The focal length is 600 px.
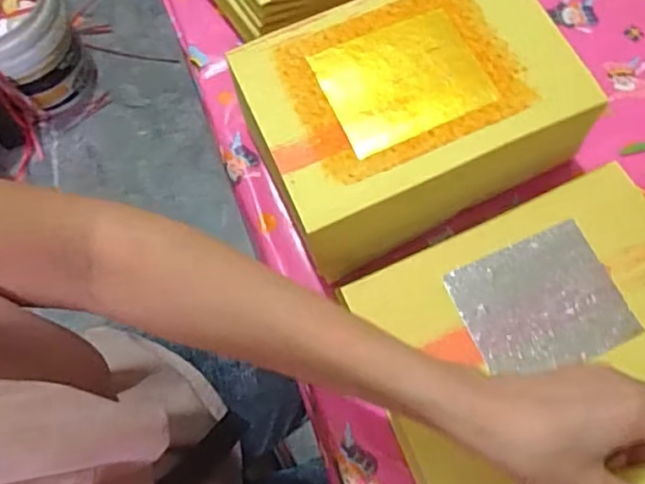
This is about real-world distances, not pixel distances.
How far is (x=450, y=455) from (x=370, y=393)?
0.099 meters

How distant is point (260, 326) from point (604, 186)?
283mm

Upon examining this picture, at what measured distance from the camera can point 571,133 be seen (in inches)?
16.24

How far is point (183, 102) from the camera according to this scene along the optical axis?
1.390 meters

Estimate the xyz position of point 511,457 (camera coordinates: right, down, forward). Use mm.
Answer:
(95, 107, 302)

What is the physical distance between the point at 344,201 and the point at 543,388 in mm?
159

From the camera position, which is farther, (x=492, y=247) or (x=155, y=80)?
(x=155, y=80)

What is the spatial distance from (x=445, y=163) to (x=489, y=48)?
100 mm

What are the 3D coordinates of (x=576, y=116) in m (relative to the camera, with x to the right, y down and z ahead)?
(0.172, -0.085, 0.391)

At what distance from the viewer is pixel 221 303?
0.316 metres

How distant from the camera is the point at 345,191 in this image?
38.4 cm

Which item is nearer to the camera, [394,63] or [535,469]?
[535,469]

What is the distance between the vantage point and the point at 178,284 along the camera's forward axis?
0.318 meters

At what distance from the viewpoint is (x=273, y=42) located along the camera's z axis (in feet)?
1.407

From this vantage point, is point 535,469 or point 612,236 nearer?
point 535,469

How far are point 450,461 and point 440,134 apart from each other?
0.674 ft

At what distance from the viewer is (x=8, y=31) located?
1.176 metres

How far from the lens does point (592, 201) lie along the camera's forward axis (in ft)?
1.414

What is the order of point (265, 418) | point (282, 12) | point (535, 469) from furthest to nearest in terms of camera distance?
point (265, 418), point (282, 12), point (535, 469)

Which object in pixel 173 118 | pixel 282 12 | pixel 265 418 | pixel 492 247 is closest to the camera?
pixel 492 247

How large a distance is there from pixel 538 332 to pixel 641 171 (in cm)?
18.0

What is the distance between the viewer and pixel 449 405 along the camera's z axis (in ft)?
0.993

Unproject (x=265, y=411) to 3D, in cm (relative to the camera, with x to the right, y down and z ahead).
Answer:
(-5.5, 16.7, 61.5)
